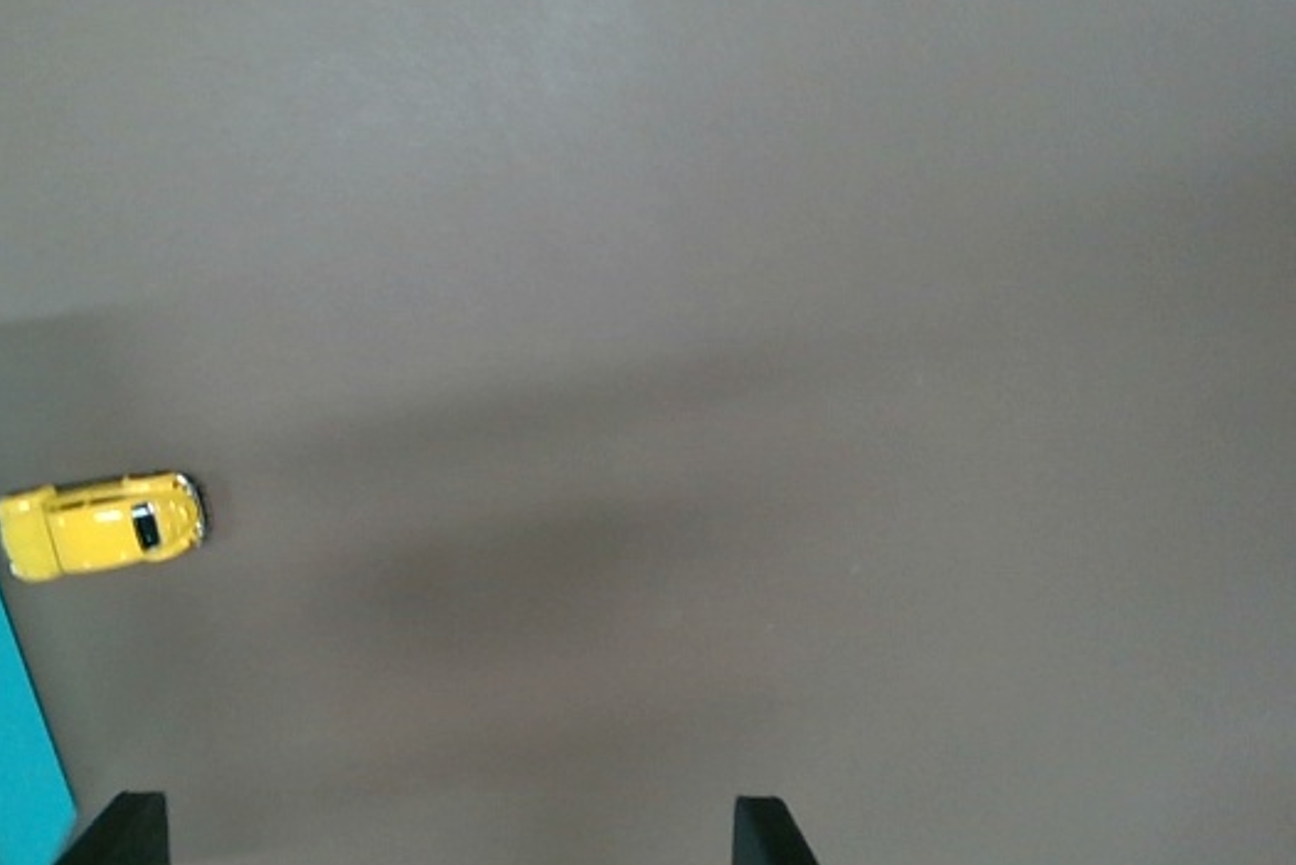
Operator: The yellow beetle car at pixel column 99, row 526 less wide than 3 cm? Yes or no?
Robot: No.
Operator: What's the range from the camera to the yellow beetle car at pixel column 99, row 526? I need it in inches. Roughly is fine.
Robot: 19
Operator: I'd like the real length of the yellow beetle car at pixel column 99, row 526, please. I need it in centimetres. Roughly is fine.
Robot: 11
